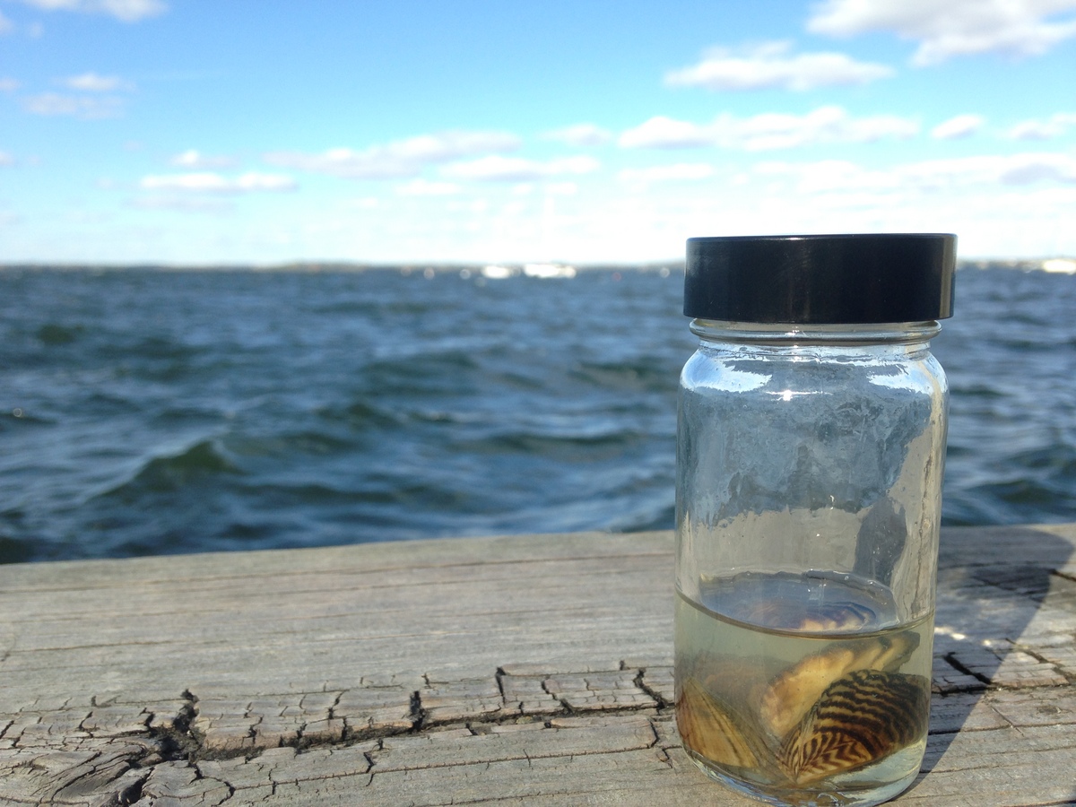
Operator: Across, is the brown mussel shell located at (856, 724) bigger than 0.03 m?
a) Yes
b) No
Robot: b)
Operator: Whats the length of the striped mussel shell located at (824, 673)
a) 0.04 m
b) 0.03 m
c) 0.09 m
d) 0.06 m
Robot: b)
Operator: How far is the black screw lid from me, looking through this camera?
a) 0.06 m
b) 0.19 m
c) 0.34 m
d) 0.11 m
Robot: b)
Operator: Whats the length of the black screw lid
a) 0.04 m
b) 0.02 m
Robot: a)
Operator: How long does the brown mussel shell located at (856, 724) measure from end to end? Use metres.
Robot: 0.03 m
